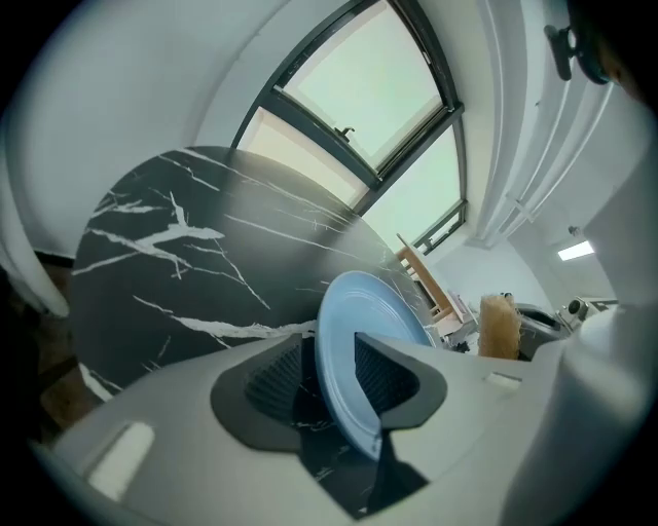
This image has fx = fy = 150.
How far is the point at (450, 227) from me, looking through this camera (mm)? Depth: 2633 mm.
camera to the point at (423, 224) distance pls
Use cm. Maybe 194.0 cm.
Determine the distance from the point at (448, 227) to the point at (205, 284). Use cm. Best guess: 357.3 cm.
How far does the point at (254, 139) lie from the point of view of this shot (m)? Close to 0.575 m.
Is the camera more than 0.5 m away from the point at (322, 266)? no
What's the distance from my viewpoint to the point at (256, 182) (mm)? The point at (256, 182) sits about 285 mm away.
